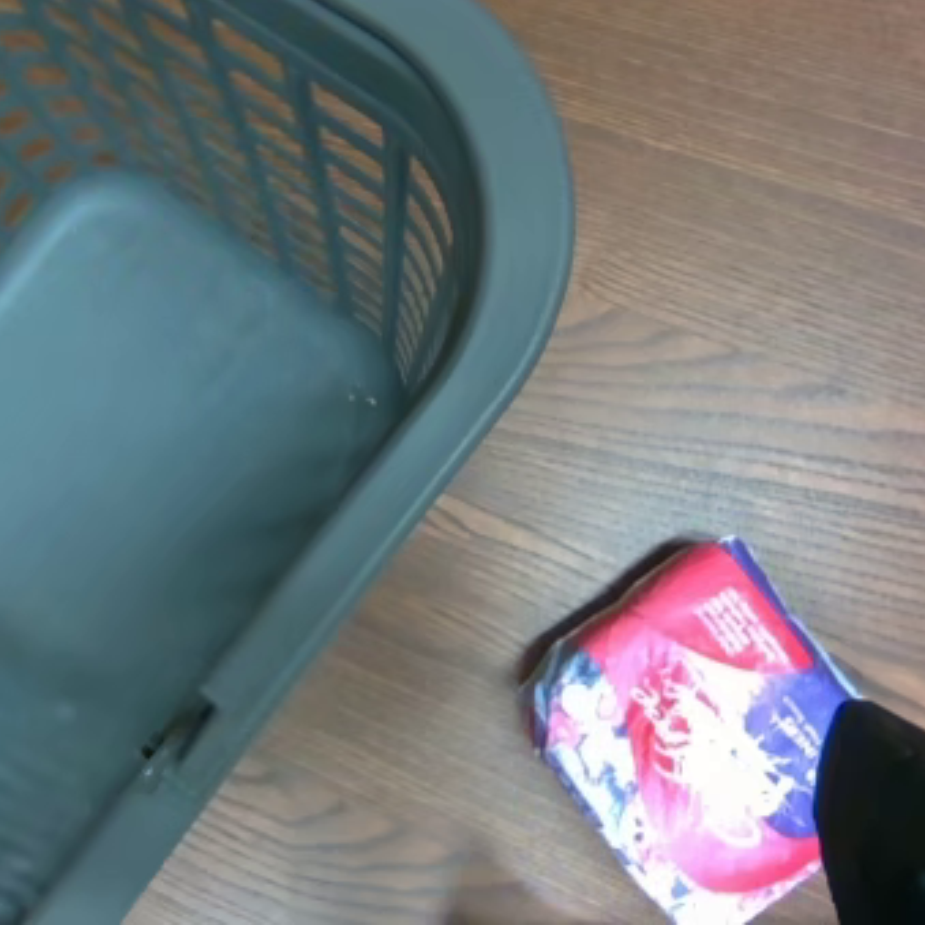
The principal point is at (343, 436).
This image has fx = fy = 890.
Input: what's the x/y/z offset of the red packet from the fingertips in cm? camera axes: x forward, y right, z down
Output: (28.3, 14.8, 7.6)
